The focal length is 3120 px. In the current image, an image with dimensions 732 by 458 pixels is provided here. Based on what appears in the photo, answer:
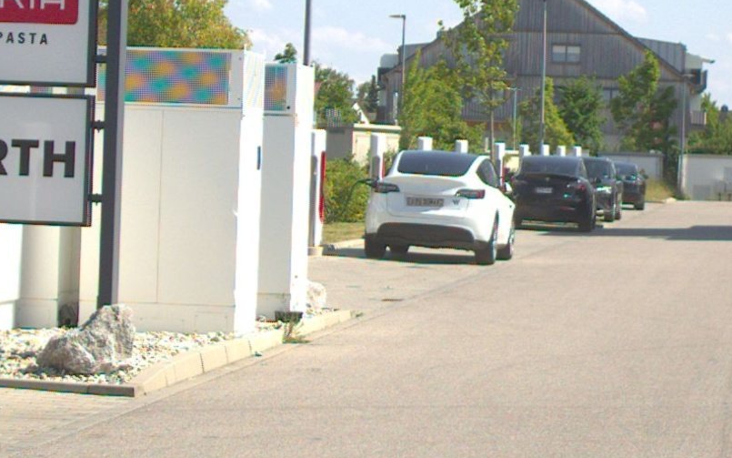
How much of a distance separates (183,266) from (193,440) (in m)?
7.57

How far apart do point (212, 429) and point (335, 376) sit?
4.20 metres

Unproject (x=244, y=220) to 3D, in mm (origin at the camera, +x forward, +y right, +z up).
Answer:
(24417, -958, 67)

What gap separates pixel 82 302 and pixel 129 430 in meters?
7.16

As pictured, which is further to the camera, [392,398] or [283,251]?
[283,251]

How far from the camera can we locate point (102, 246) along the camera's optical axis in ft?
82.7

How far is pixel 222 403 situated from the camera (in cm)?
1929

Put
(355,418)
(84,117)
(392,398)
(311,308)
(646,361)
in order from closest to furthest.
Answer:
(355,418), (392,398), (84,117), (646,361), (311,308)

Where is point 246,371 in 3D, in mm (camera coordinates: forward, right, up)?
(22264, -853, -1007)

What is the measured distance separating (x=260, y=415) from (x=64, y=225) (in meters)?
6.36

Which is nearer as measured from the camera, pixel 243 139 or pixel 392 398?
pixel 392 398

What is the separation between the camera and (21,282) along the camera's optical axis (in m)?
23.6

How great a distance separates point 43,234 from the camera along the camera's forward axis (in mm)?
24299

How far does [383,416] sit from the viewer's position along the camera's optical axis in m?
18.6

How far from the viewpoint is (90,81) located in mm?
21433

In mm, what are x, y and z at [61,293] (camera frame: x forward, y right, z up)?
(24641, -2413, -505)

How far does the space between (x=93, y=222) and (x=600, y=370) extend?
3.83m

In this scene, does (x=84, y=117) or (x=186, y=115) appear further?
(x=186, y=115)

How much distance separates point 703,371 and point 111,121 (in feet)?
15.0

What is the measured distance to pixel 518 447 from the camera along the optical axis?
16785 millimetres

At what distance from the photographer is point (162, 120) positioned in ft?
80.4

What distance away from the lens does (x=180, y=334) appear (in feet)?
77.8

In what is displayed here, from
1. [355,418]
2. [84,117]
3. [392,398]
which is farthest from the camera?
[84,117]
